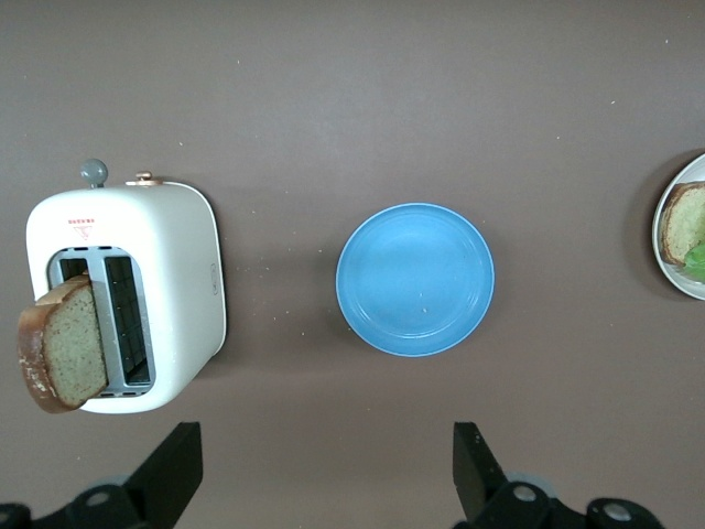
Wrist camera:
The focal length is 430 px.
Question: Which lateral side of the fingertips, as seen in the photo, is the toaster on?
Answer: Left

Question: Judging by the picture, is the gripper right of the bread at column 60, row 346 or left of it?
Answer: Right

Question: What 3D move in camera directions (left/right, up/down, forward/back) takes the blue plate at column 414, row 280 to the position of the toaster at column 143, row 236?
Answer: Left by 27.0 cm, up by 4.5 cm, back by 16.3 cm

